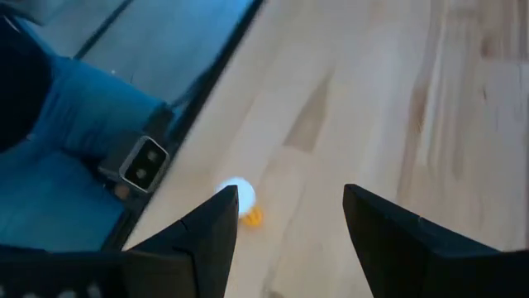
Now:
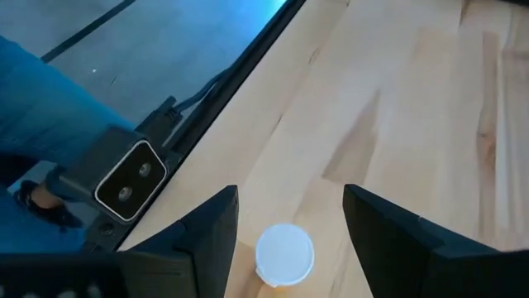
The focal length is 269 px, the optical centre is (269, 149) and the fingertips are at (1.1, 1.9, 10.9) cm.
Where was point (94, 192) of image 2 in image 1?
[121, 174]
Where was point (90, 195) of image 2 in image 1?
[119, 176]
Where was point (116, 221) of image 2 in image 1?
[139, 192]
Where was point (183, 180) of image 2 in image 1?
[181, 160]
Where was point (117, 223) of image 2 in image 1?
[140, 193]
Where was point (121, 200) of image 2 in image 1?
[140, 178]
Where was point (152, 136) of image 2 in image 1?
[154, 133]
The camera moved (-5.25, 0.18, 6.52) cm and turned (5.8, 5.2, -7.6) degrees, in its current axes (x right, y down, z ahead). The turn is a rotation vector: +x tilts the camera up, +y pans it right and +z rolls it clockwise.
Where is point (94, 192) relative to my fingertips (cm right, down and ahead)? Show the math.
Same point in image 1: (121, 174)
Lens distortion: small
With the camera's turn undone = (121, 174) rotated by (-5.8, -5.2, 7.6) degrees = (81, 181)
Shift in x = 81 − 94 = -13 px
Pixels from centre = 81 − 269 = -188 px
Depth = (focal length × move right − pixels from centre × move ahead) ÷ shift = (269 × (-5.25) − (-188) × 6.52) ÷ (-13) = (-1412.25 − (-1225.76)) ÷ (-13) = -186.49 ÷ (-13) = 14.3 cm
Right of the camera = (x − centre x) × depth ÷ focal length = (94 − 269) × 14.3 ÷ 269 = -9.3 cm
Down from the camera = (y − centre y) × depth ÷ focal length = (192 − 149) × 14.3 ÷ 269 = 2.3 cm
Offset = (right, down, depth) − fingertips = (-9.3, 2.3, 14.3) − (1.1, 1.9, 10.9) = (-10.4, 0.4, 3.4) cm
Between the fingers? no
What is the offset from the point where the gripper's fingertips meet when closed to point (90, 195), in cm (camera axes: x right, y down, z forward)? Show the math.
Same point in image 1: (119, 176)
Lens distortion: small, but the point shifts too little to triangulate reliably
Depth by eye ≈ 14.0 cm
Right of the camera = (x − centre x) × depth ÷ focal length = (90 − 269) × 14.0 ÷ 269 = -9.3 cm
Down from the camera = (y − centre y) × depth ÷ focal length = (195 − 149) × 14.0 ÷ 269 = 2.4 cm
Offset = (right, down, depth) − fingertips = (-9.3, 2.4, 14.0) − (1.1, 1.9, 10.9) = (-10.4, 0.5, 3.1) cm
Between the fingers? no
